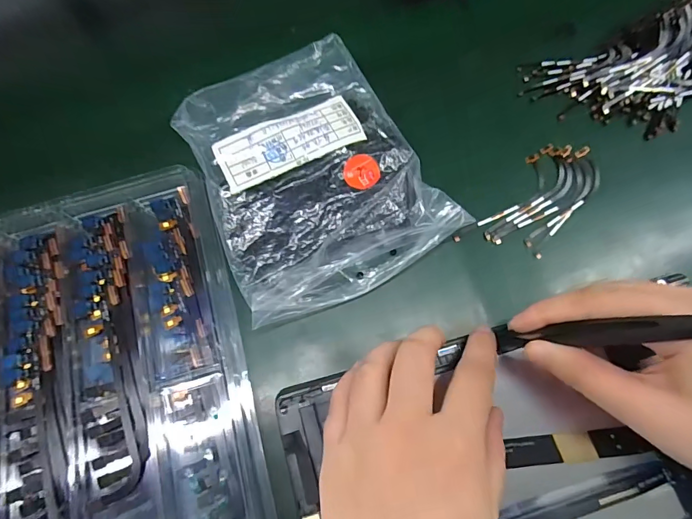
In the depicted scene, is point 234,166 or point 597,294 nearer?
point 597,294

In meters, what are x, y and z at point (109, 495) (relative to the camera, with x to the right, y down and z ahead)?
(-0.124, 0.123, 0.207)

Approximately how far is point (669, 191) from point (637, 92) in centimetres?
26.7

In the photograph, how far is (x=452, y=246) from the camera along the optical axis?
259 mm

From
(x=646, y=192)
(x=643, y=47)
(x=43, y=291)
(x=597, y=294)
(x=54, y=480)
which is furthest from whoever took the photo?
(x=646, y=192)

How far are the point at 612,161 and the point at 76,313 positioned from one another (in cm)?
61.5

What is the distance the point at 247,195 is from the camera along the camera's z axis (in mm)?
257

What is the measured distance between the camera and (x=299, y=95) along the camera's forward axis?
277 mm

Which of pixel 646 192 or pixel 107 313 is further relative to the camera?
pixel 646 192

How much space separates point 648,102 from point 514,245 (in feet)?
0.489

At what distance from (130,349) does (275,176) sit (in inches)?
5.35

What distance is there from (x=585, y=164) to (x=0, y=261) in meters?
0.395

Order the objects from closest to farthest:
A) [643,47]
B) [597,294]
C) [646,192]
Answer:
[597,294] < [643,47] < [646,192]

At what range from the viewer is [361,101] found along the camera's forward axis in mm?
284

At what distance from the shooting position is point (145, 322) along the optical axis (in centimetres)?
23.9

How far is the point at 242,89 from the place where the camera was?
288 millimetres

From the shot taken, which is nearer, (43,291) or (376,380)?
(376,380)

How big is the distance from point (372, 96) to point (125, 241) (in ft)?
0.641

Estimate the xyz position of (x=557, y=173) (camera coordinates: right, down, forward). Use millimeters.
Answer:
(146, -60, 272)

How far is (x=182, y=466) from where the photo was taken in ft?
0.692

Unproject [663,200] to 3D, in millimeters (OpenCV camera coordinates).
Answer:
(391, -72, 485)

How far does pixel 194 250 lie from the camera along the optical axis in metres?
0.258

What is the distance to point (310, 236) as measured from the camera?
25.4 centimetres
